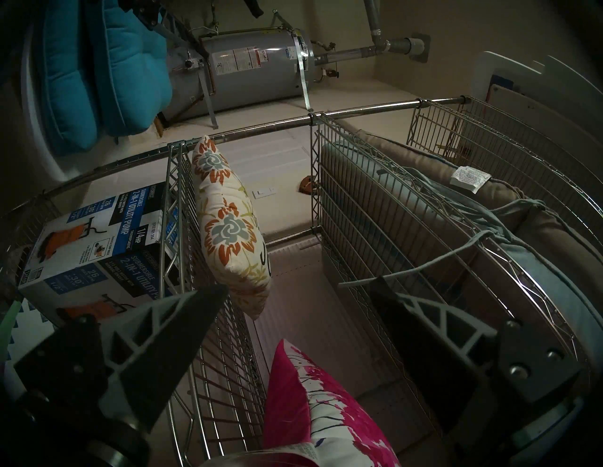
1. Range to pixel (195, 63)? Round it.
Around 155 cm
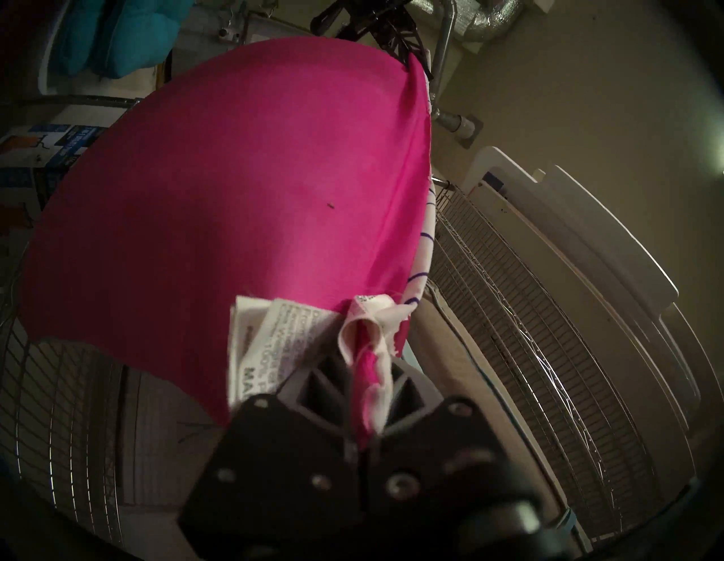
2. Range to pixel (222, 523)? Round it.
Around 4 cm
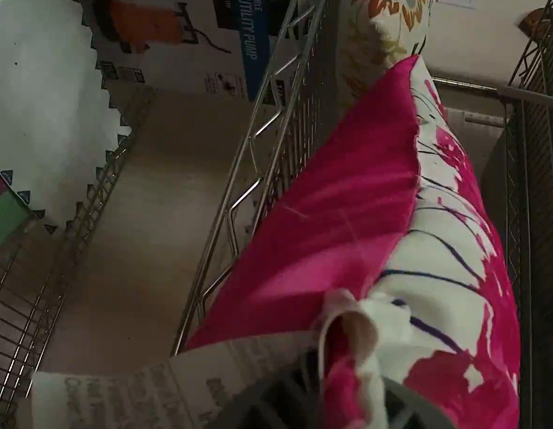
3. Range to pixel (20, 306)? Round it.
Around 73 cm
